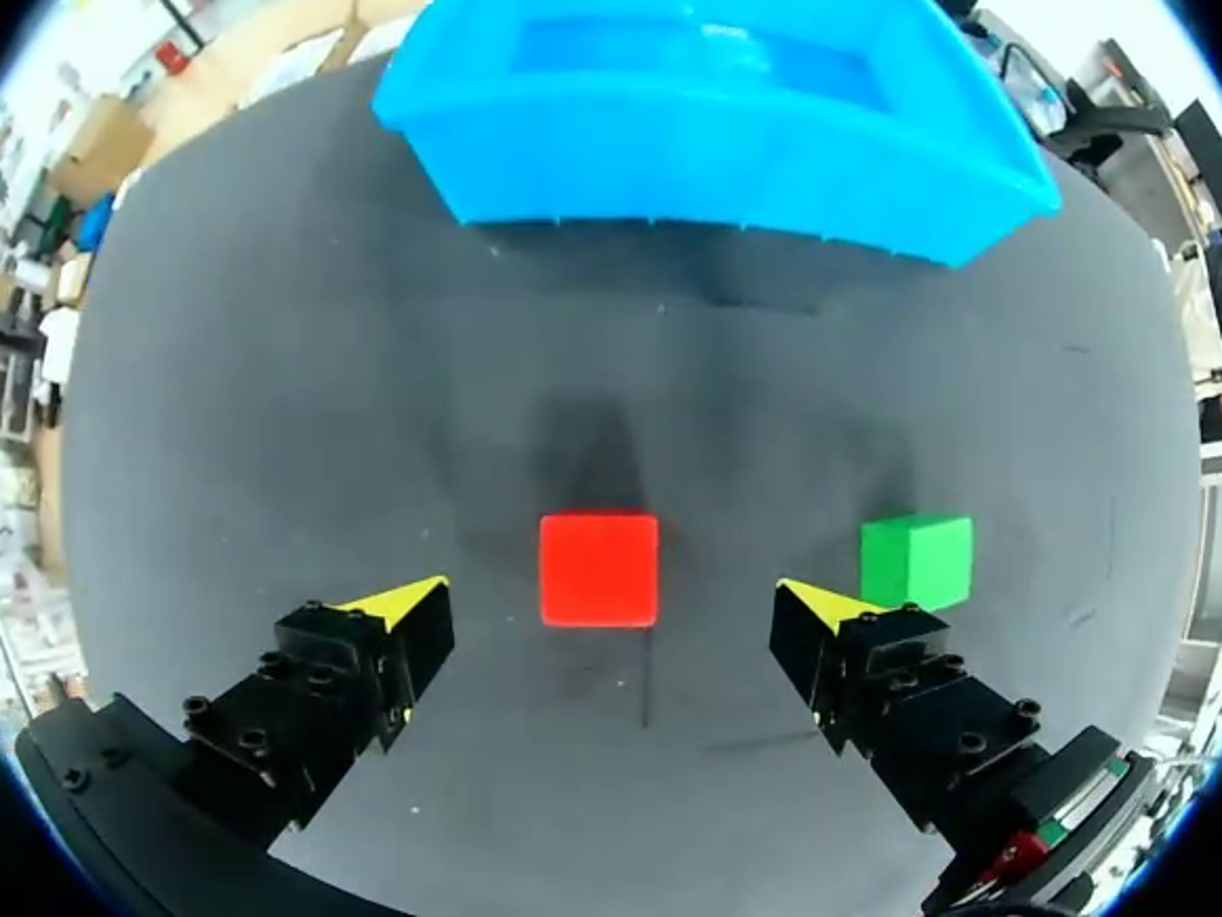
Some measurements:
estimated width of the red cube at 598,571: 3cm
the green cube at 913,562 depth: 11cm
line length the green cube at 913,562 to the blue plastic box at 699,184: 14cm
